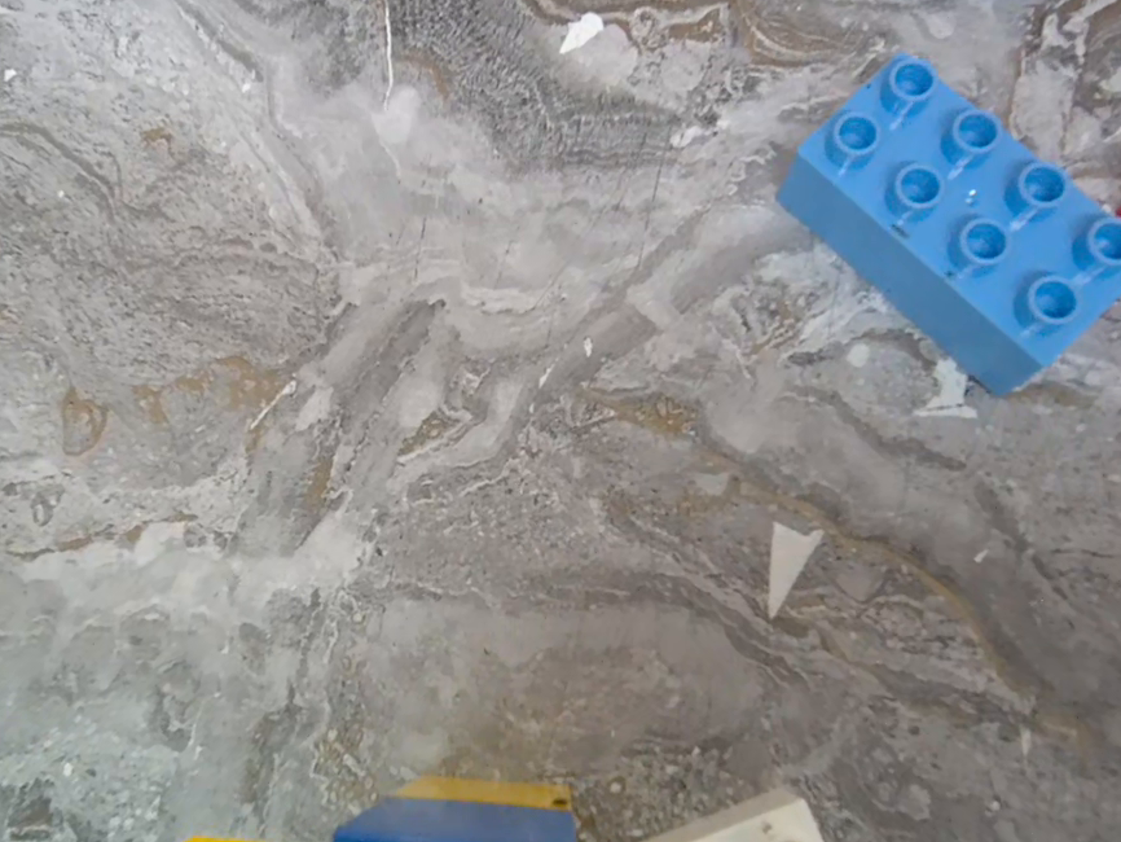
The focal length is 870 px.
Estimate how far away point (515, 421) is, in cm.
20.2
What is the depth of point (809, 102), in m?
0.21
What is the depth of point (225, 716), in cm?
19.7
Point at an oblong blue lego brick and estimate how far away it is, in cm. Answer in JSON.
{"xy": [962, 224], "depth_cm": 17.7}
